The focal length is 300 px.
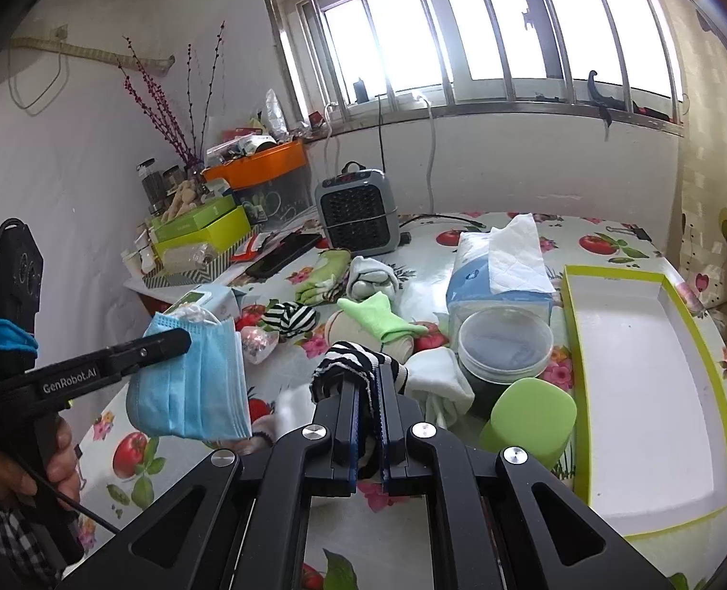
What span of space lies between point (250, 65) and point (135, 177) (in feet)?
1.99

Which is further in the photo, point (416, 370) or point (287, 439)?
point (416, 370)

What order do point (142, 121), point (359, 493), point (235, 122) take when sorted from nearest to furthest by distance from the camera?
1. point (359, 493)
2. point (235, 122)
3. point (142, 121)

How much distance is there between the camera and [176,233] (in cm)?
61.3

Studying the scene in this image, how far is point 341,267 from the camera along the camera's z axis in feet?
1.30

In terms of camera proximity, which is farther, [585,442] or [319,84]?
[319,84]

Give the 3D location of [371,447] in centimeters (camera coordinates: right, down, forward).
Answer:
(0.3, 5.6, 9.7)

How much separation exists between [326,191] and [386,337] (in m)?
0.28

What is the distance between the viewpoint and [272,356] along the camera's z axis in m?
0.32

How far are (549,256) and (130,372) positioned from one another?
47.2 cm

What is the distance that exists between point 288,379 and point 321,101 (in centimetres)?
80.8

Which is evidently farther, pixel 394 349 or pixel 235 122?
pixel 235 122

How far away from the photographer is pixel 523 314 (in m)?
0.20

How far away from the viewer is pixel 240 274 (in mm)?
539

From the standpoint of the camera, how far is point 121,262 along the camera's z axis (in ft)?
2.75

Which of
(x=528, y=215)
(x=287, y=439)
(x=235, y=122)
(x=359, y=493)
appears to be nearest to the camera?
(x=287, y=439)

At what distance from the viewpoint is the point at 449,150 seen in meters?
0.59

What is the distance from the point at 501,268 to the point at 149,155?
4.073 feet

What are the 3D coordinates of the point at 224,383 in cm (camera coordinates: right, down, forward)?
(-9.0, 5.6, 16.9)

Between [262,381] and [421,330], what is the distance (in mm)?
171

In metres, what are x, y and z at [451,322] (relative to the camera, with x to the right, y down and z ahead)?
(0.072, 0.022, 0.234)

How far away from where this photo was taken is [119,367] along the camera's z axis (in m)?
0.11

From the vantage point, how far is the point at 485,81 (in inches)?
20.18
